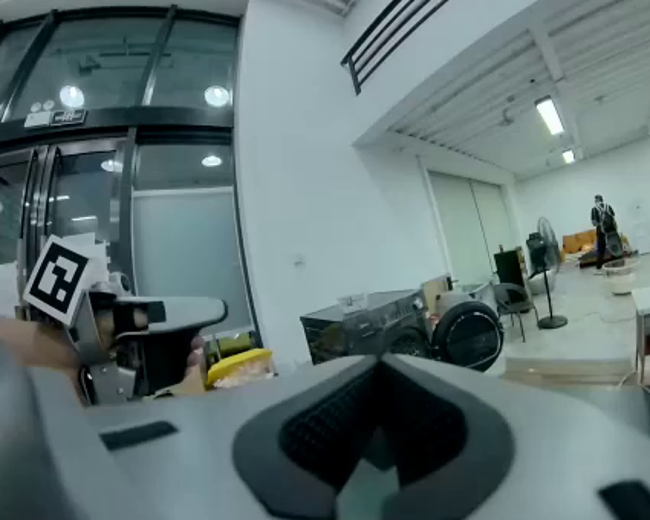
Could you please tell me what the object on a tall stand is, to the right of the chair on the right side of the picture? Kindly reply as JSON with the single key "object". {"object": "fan"}
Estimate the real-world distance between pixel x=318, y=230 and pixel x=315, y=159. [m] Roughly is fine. about 0.7 metres
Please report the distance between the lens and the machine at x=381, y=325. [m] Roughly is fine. about 1.1 metres
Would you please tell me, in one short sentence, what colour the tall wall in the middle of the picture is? The wall is white.
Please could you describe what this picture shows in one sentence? A wide-angle view from a gripper shows a bright, white-walled indoor space with tall dark-framed windows on the left, a hand by a device bearing a black-and-white square marker, and a person standing in the background on the right.
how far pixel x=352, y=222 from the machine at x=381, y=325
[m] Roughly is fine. about 1.3 metres
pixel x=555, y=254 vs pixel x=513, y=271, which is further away pixel x=513, y=271
